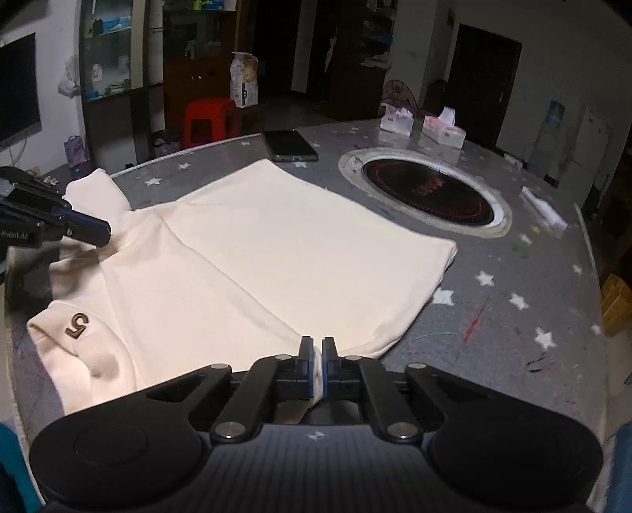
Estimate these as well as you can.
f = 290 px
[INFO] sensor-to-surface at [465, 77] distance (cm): 343.8
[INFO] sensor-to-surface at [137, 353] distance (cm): 16.3
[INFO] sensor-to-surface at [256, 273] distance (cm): 23.6
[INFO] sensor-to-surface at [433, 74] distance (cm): 336.6
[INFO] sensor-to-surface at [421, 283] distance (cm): 24.4
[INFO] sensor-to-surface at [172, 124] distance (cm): 176.0
